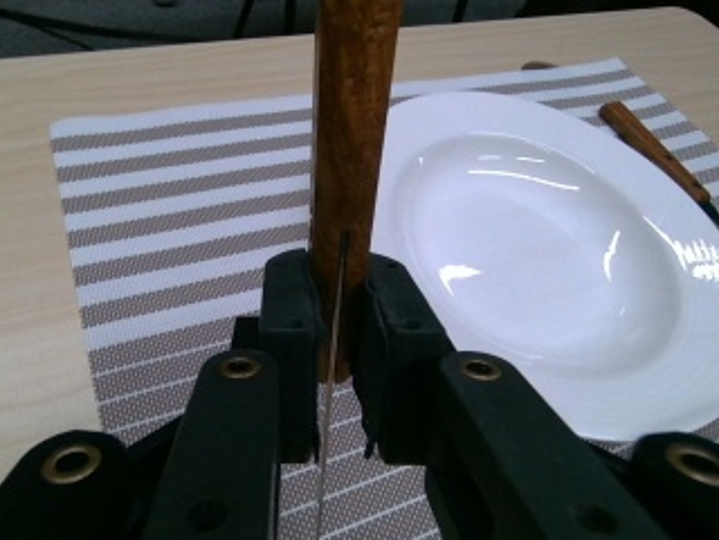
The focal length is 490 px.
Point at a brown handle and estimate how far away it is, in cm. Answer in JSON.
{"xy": [619, 115], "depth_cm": 35.2}
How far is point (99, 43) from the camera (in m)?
1.336
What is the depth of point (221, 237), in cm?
25.6
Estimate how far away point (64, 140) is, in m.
0.279
